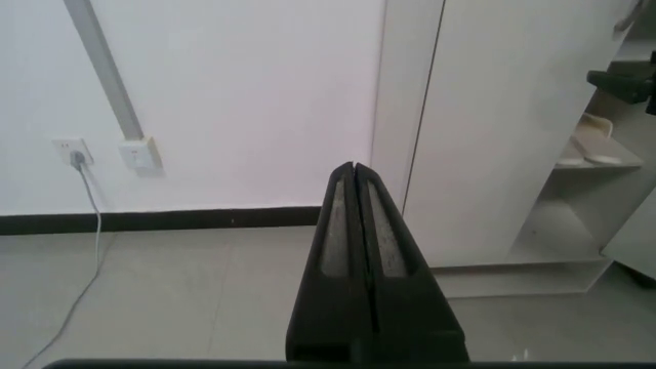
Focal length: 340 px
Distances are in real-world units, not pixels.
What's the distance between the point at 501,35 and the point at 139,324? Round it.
Somewhere around 94 cm.
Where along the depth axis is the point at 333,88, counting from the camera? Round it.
Looks like 77 cm.
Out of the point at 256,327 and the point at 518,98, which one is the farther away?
It would be the point at 256,327.
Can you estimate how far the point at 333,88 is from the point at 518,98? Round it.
Around 40 cm.
